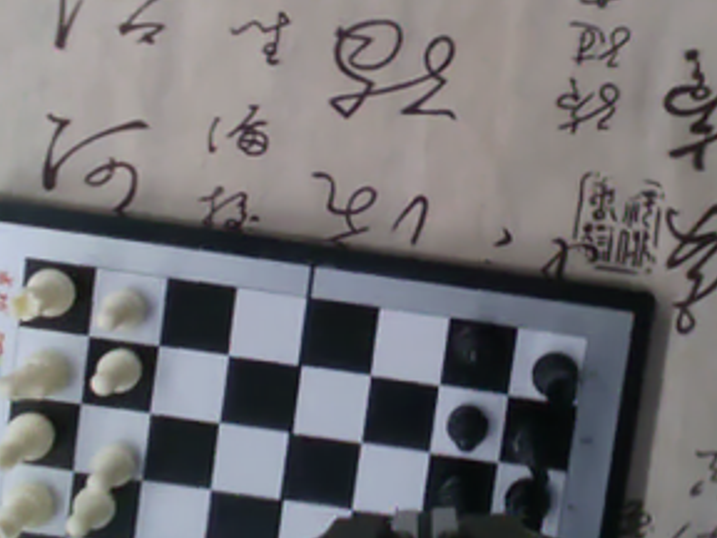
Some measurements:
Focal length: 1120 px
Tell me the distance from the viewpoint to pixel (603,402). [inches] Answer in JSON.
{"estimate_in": 14.2}
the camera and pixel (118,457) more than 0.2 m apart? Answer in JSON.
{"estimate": true}
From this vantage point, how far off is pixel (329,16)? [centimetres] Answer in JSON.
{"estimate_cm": 36.1}
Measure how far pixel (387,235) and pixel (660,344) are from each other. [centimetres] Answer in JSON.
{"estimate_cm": 9.8}
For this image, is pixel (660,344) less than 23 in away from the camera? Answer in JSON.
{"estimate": true}
